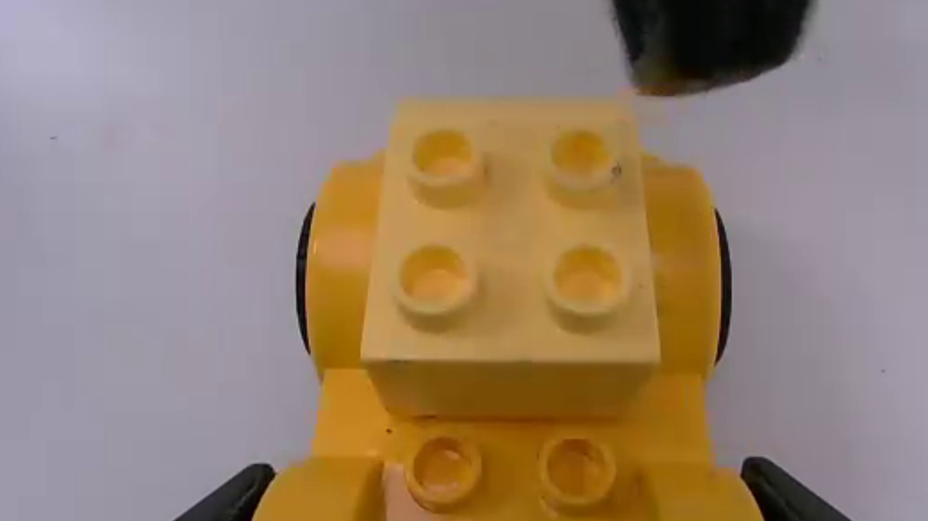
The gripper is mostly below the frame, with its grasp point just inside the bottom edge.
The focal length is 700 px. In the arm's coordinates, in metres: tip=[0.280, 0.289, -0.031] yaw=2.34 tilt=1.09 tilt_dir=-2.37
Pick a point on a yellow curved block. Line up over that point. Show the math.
Yellow curved block: pixel (509, 498)
Where the gripper would land: (510, 503)
Offset right in the image ≈ 0.000 m
Offset up in the image ≈ -0.001 m
Image right, in the arm's axes = (cos(yaw), sin(yaw)) = (cos(2.34), sin(2.34)) = (-0.696, 0.718)
Image up, in the arm's axes = (-sin(yaw), cos(yaw)) = (-0.718, -0.696)
Move = offset right × image right + offset up × image up = 0.000 × (-0.696, 0.718) + (-0.001) × (-0.718, -0.696) = (0.001, 0.001) m
New position = tip + move = (0.280, 0.289) + (0.001, 0.001) = (0.281, 0.290) m
Length of the move = √(0.001² + 0.001²) = 0.001 m
Lined up before moving (within 0.02 m)? 0.001 < 0.02, so yes
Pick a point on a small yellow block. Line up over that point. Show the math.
Small yellow block: pixel (509, 309)
Where the gripper would land: (510, 503)
Offset right in the image ≈ 0.000 m
Offset up in the image ≈ 0.015 m
Image right, in the arm's axes = (cos(yaw), sin(yaw)) = (cos(2.34), sin(2.34)) = (-0.696, 0.718)
Image up, in the arm's axes = (-sin(yaw), cos(yaw)) = (-0.718, -0.696)
Move = offset right × image right + offset up × image up = 0.000 × (-0.696, 0.718) + 0.015 × (-0.718, -0.696) = (-0.011, -0.010) m
New position = tip + move = (0.280, 0.289) + (-0.011, -0.010) = (0.269, 0.279) m
Length of the move = √((-0.011)² + (-0.010)²) = 0.015 m
Lined up before moving (within 0.02 m)? 0.015 < 0.02, so yes
